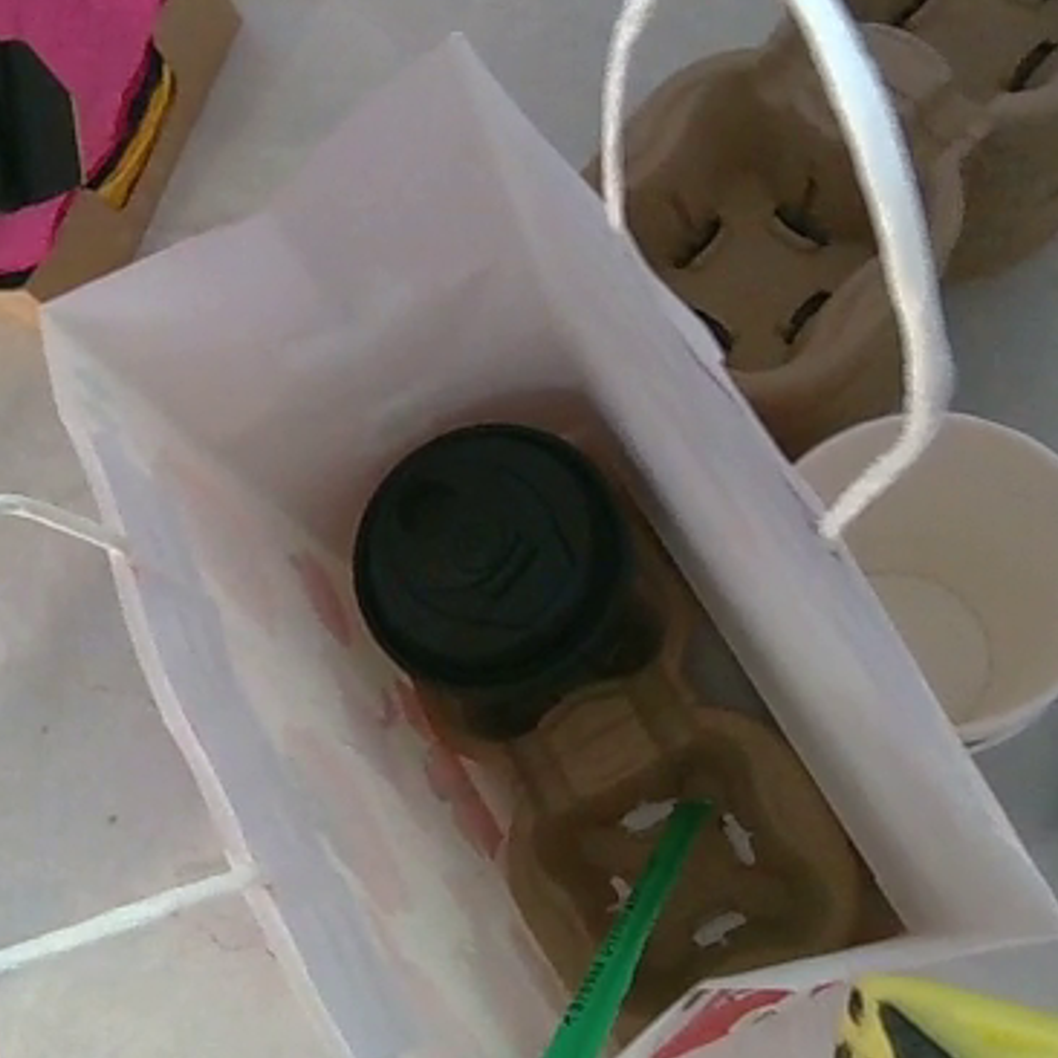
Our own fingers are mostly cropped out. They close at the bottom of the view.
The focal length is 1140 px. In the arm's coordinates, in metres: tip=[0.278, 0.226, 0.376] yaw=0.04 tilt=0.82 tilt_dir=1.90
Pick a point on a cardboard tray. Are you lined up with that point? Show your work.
Cardboard tray: at (680, 781)
Spot straight below the gripper: (687, 996)
Gap right in the image: about 0.005 m
Gap up in the image: about 0.075 m
Image right, in the arm's axes = (cos(yaw), sin(yaw)) = (cos(0.04), sin(0.04)) = (0.999, 0.040)
Image up, in the arm's axes = (-sin(yaw), cos(yaw)) = (-0.040, 0.999)
Move = gap right * image right + gap up * image up = 0.005 * (0.999, 0.040) + 0.075 * (-0.040, 0.999) = (0.002, 0.075) m
New position = tip + move = (0.278, 0.226) + (0.002, 0.075) = (0.280, 0.301) m
Distance to move = sqrt(0.002^2 + 0.075^2) = 0.075 m
Lined up (within 0.02 m)? 0.075 >= 0.02, so no
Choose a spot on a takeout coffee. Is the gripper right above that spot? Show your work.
Takeout coffee: at (507, 585)
Spot straight below the gripper: (687, 996)
Gap right in the image: about -0.034 m
Gap up in the image: about 0.118 m
Image right, in the arm's axes = (cos(yaw), sin(yaw)) = (cos(0.04), sin(0.04)) = (0.999, 0.040)
Image up, in the arm's axes = (-sin(yaw), cos(yaw)) = (-0.040, 0.999)
Move = gap right * image right + gap up * image up = -0.034 * (0.999, 0.040) + 0.118 * (-0.040, 0.999) = (-0.039, 0.117) m
New position = tip + move = (0.278, 0.226) + (-0.039, 0.117) = (0.239, 0.343) m
Distance to move = sqrt((-0.039)^2 + 0.117^2) = 0.123 m
Lined up (within 0.02 m)? 0.123 >= 0.02, so no
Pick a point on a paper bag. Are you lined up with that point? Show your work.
Paper bag: at (238, 507)
Spot straight below the gripper: (687, 996)
Gap right in the image: about -0.107 m
Gap up in the image: about 0.139 m
Image right, in the arm's axes = (cos(yaw), sin(yaw)) = (cos(0.04), sin(0.04)) = (0.999, 0.040)
Image up, in the arm's axes = (-sin(yaw), cos(yaw)) = (-0.040, 0.999)
Move = gap right * image right + gap up * image up = -0.107 * (0.999, 0.040) + 0.139 * (-0.040, 0.999) = (-0.112, 0.135) m
New position = tip + move = (0.278, 0.226) + (-0.112, 0.135) = (0.166, 0.361) m
Distance to move = sqrt((-0.112)^2 + 0.135^2) = 0.175 m
Lined up (within 0.02 m)? 0.175 >= 0.02, so no
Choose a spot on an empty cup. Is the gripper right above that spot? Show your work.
Empty cup: at (969, 579)
Spot straight below the gripper: (687, 996)
Gap right in the image: about 0.104 m
Gap up in the image: about 0.126 m
Image right, in the arm's axes = (cos(yaw), sin(yaw)) = (cos(0.04), sin(0.04)) = (0.999, 0.040)
Image up, in the arm's axes = (-sin(yaw), cos(yaw)) = (-0.040, 0.999)
Move = gap right * image right + gap up * image up = 0.104 * (0.999, 0.040) + 0.126 * (-0.040, 0.999) = (0.099, 0.130) m
New position = tip + move = (0.278, 0.226) + (0.099, 0.130) = (0.377, 0.356) m
Distance to move = sqrt(0.099^2 + 0.130^2) = 0.163 m
Lined up (within 0.02 m)? 0.163 >= 0.02, so no
